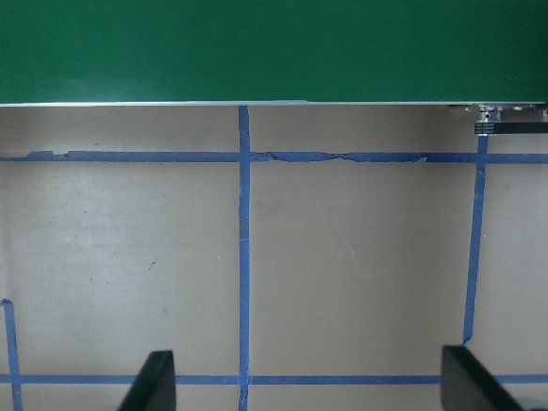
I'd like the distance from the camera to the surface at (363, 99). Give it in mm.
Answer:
357
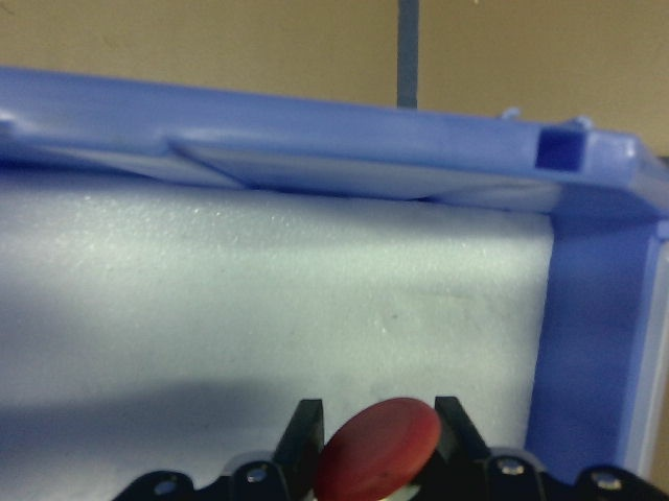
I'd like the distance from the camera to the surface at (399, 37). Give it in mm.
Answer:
258
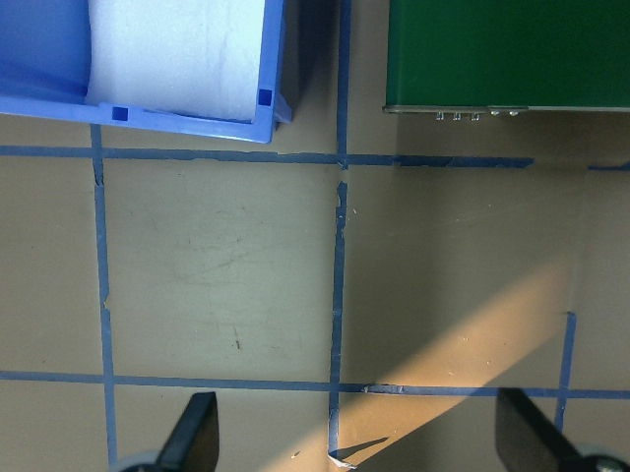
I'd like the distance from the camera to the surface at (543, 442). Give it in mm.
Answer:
113
